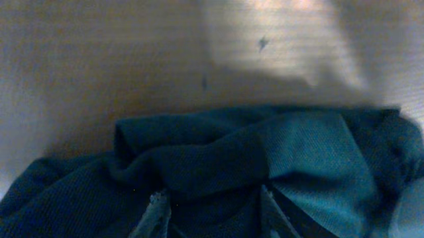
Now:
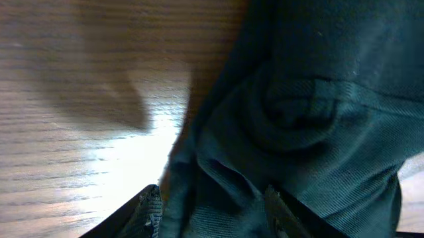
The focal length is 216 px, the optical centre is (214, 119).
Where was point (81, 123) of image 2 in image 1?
out of view
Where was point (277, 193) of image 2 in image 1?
on the gripper
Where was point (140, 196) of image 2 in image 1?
on the gripper
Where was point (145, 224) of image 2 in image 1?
on the gripper
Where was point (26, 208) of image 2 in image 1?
out of view
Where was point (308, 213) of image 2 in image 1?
on the gripper
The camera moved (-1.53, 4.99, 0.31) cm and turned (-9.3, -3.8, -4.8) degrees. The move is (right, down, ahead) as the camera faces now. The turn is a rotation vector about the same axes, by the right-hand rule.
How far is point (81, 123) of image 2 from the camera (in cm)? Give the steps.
In image 1: out of view, so can't triangulate
Depth by eye ≈ 10.6 cm
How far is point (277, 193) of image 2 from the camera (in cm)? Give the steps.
In image 1: it moves with the camera, so can't triangulate
Depth by eye ≈ 8.2 cm
